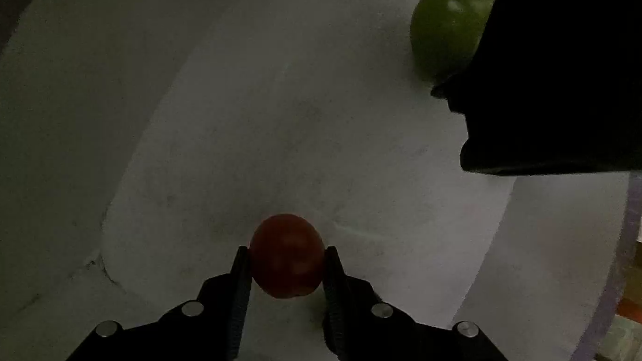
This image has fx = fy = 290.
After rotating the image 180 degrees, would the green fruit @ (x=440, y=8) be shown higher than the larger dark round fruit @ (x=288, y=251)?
no

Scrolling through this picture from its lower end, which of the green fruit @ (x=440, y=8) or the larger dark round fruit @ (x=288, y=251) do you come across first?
the larger dark round fruit

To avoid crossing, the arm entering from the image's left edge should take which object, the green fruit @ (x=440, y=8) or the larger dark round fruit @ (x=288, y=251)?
the larger dark round fruit

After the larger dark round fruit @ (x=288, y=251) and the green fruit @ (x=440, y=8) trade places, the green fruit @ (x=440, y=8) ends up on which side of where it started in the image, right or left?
left

